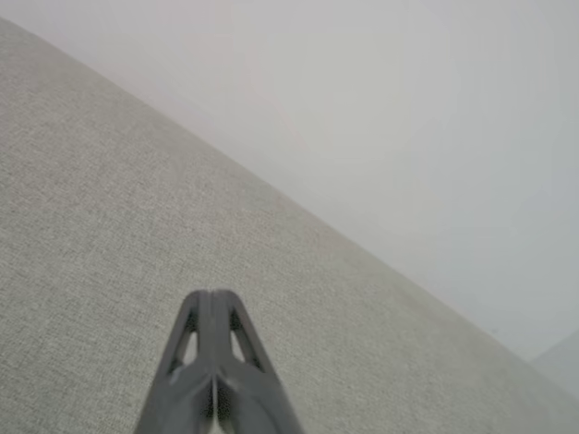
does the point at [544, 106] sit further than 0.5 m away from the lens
yes
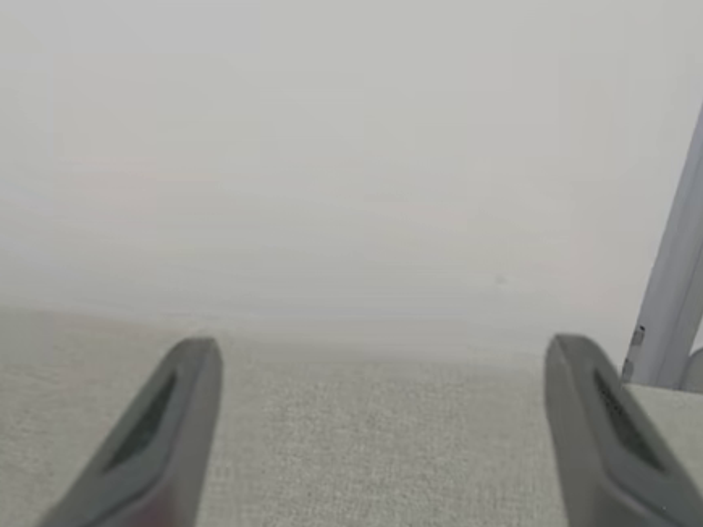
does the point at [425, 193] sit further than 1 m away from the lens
no
